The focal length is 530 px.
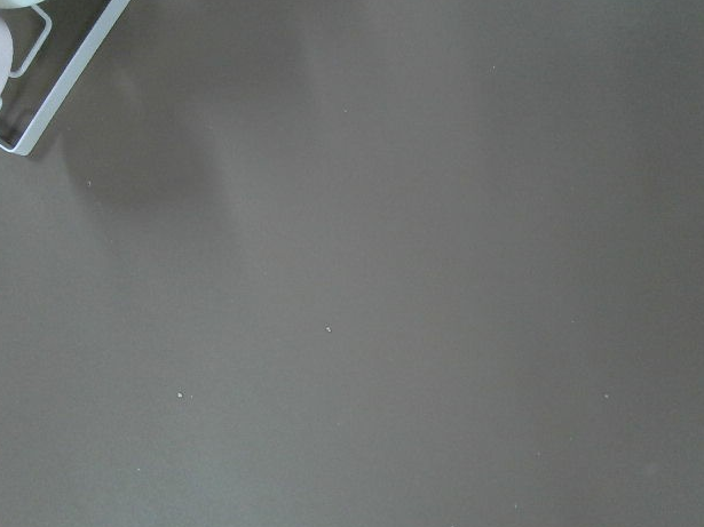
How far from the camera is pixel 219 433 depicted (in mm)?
359

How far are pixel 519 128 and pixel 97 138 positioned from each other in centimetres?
27.7

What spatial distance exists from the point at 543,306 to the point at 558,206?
66mm

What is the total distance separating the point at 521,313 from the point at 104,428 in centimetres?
29.1

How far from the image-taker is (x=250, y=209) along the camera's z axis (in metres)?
0.353

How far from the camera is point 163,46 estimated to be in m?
0.351

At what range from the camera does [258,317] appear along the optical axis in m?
0.355

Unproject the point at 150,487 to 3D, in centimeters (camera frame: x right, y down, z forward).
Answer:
(-13.8, 15.3, 36.1)

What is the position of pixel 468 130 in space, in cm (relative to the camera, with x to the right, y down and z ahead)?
(7.6, -8.6, 34.7)

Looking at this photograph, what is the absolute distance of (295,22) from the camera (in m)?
0.348

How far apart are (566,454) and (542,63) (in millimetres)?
257

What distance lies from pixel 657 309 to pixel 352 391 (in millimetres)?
208

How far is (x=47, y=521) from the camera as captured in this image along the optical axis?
0.364m

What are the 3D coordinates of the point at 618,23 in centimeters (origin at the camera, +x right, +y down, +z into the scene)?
(17.1, -15.4, 34.2)

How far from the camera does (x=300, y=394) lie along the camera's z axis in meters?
0.356

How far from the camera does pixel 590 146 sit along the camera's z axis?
34.6cm

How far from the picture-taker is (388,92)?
34.8 cm

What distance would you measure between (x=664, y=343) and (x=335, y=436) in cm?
22.5
